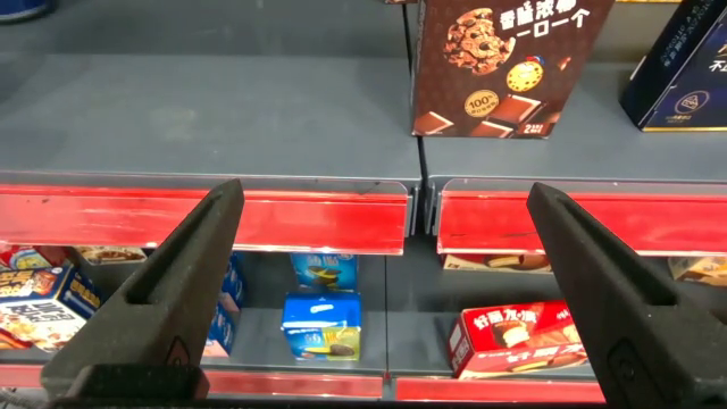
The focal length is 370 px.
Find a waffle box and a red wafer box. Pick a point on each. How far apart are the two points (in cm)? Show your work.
Waffle box: at (503, 49), depth ≈ 19.1 cm
Red wafer box: at (518, 339), depth ≈ 45.4 cm
Gap in the image plane ≈ 27.4 cm
Depth gap = 45.4 - 19.1 = 26.3 cm
Total distance = √(gap in the image plane² + depth gap²) = √(27.4² + 26.3²) = 38.0 cm
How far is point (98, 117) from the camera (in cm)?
26.3
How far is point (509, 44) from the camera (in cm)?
18.8
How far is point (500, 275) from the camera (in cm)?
62.1
